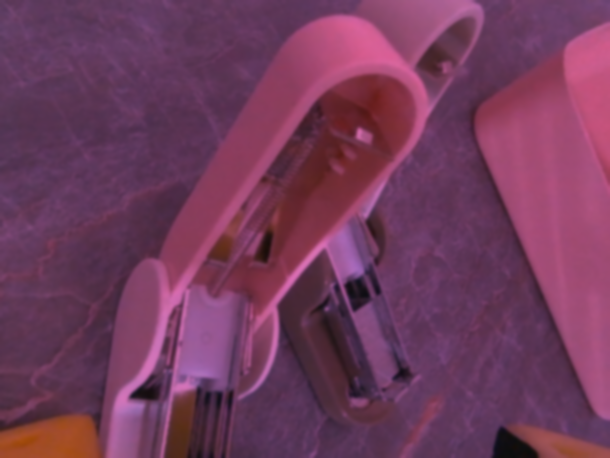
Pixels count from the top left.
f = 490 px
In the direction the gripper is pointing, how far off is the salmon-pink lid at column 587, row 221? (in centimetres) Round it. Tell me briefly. About 12 cm, forward only.
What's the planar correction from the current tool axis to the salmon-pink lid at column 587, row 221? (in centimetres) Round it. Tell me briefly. That's 12 cm right and 1 cm up.
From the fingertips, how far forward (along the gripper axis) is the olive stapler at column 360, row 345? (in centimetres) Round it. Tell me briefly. The olive stapler at column 360, row 345: 4 cm.
